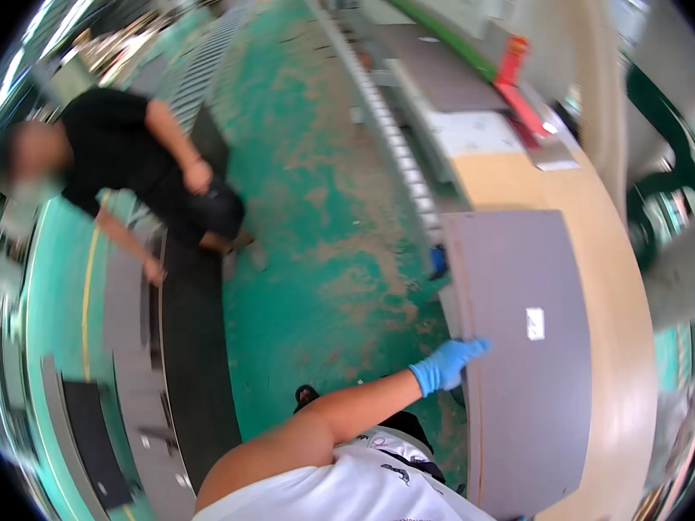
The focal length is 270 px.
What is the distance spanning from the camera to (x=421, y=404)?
3.785ft

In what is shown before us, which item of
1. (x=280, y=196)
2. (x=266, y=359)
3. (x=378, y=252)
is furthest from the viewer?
(x=280, y=196)

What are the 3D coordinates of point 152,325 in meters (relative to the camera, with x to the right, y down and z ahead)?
(-0.982, 0.330, 1.048)

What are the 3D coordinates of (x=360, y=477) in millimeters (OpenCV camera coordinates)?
(10, 210, 194)

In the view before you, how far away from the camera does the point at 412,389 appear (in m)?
0.397

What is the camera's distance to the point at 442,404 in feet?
3.867

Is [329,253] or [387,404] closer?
[387,404]

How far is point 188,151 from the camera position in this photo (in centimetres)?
68.0

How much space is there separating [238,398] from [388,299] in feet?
3.453

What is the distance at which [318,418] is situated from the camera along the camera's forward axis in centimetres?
33.1

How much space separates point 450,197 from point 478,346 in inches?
53.29

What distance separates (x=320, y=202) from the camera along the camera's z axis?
5.573 ft

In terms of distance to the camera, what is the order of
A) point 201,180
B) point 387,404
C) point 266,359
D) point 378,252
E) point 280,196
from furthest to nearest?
point 280,196
point 378,252
point 266,359
point 201,180
point 387,404

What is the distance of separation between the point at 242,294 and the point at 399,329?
0.915 metres

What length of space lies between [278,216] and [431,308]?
109.7 centimetres

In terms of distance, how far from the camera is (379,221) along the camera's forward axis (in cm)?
171.2

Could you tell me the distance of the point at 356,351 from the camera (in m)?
1.385

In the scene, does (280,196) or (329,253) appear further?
(280,196)

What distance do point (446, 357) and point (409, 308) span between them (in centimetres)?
103.0

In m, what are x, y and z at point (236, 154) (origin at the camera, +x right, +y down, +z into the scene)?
(-0.879, -0.828, 1.851)

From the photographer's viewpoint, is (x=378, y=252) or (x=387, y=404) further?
(x=378, y=252)

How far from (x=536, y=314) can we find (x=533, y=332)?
1.50 inches

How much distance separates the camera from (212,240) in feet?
4.216
